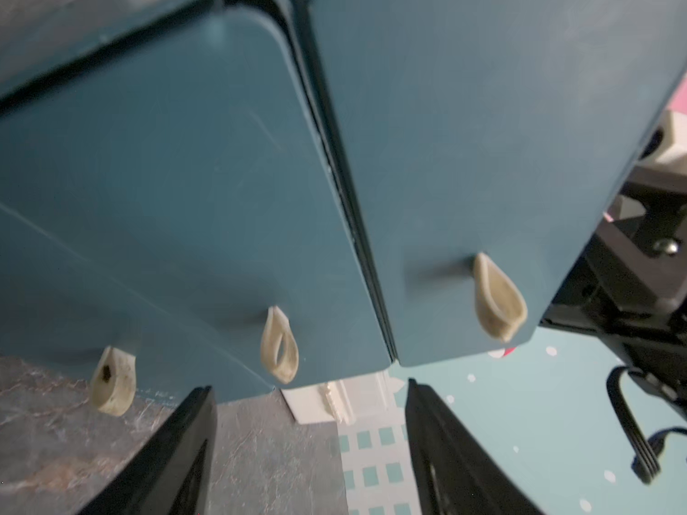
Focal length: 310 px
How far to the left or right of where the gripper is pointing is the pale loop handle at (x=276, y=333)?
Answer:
1.1 centimeters to the left.
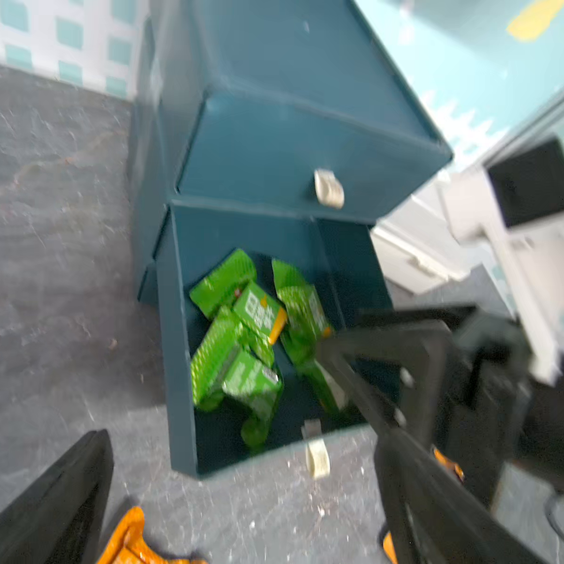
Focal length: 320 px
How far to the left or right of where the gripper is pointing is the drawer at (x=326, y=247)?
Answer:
9.1 centimeters to the right.
